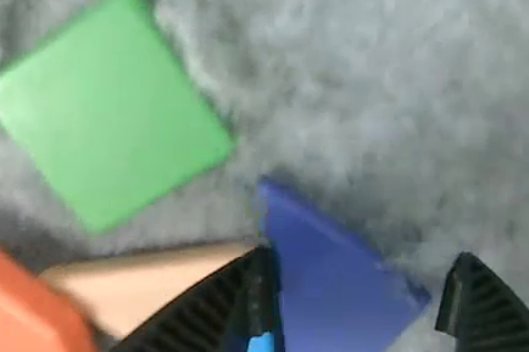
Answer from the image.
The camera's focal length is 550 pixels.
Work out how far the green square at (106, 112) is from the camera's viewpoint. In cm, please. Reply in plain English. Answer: The image puts the green square at (106, 112) at a depth of 10 centimetres.
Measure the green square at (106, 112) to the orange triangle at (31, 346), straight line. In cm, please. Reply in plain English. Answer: The orange triangle at (31, 346) lies at a distance from the green square at (106, 112) of about 5 centimetres.
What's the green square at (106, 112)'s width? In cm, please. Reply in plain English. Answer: In reality, the green square at (106, 112) is 3 centimetres wide.
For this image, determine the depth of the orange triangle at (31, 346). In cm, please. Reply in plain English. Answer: The camera is separated from the orange triangle at (31, 346) by 12 centimetres.
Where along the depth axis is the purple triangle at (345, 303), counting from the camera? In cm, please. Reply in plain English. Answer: Along the camera's viewing axis, the purple triangle at (345, 303) is 12 centimetres out.
